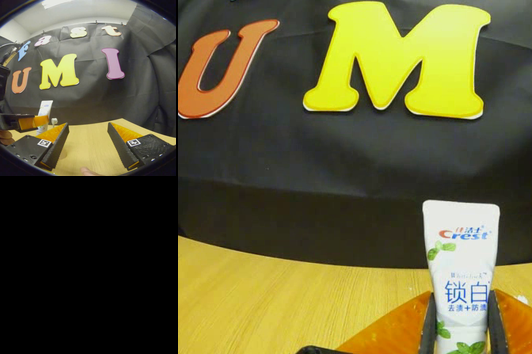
How far away does the white toothpaste tube at (461, 278) sit from the point where this was shot (centimeters)? Answer in a sentence. The white toothpaste tube at (461, 278) sits about 11.0 cm away.
How far away does pixel (484, 327) sit from the point where this was shot (centimeters)? Answer in a sentence. Pixel (484, 327) sits about 9.9 cm away.
How far away does pixel (471, 187) sit from the point where this was shot (centimeters)? Answer in a sentence. Pixel (471, 187) sits about 44.6 cm away.
How far away does pixel (438, 11) sit from the point where this was shot (centimeters)? Answer in a sentence. Pixel (438, 11) sits about 42.2 cm away.
How far away does pixel (257, 234) sit from the point where this was shot (centimeters)? Answer in a sentence. Pixel (257, 234) sits about 53.4 cm away.
How far away does pixel (453, 281) sit from the point where this was shot (centimeters)? Answer in a sentence. Pixel (453, 281) sits about 11.1 cm away.
